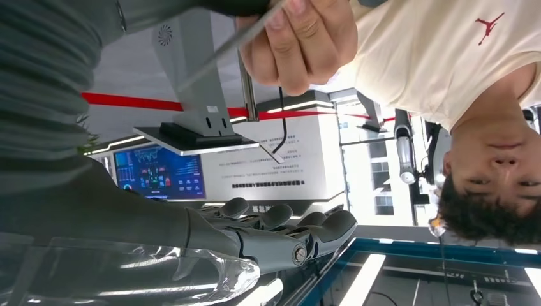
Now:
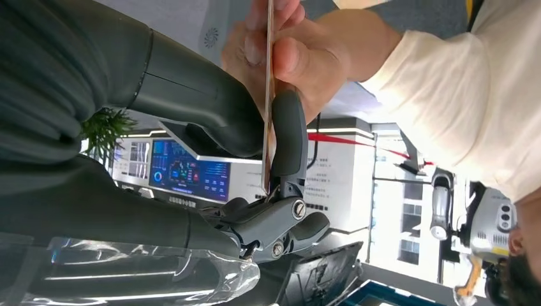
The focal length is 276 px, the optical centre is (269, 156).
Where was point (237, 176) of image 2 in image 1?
[210, 170]
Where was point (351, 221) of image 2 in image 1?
[328, 189]
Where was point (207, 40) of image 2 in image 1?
[161, 38]
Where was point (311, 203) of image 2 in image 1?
[287, 180]
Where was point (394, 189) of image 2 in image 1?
[360, 151]
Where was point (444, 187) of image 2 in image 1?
[405, 137]
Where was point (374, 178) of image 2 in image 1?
[341, 144]
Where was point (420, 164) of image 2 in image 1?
[380, 122]
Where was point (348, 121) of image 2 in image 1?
[307, 95]
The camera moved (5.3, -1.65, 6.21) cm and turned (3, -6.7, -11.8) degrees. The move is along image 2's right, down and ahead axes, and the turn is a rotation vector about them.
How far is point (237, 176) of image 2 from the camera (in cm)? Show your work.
Same point in image 1: (210, 170)
Lens distortion: small
Without the rotation = (210, 170) rotated by (-3, 6.7, 11.8) degrees = (240, 175)
Disparity in x = 240 - 237 = 3 px, too small to triangulate
Estimated depth: about 669.0 cm
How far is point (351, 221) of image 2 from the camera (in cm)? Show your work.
Same point in image 1: (328, 189)
Lens distortion: small
Without the rotation = (328, 189) rotated by (-3, 6.7, 11.8) degrees = (353, 220)
Disparity in x = 353 - 351 = 2 px, too small to triangulate
Estimated depth: about 529.4 cm
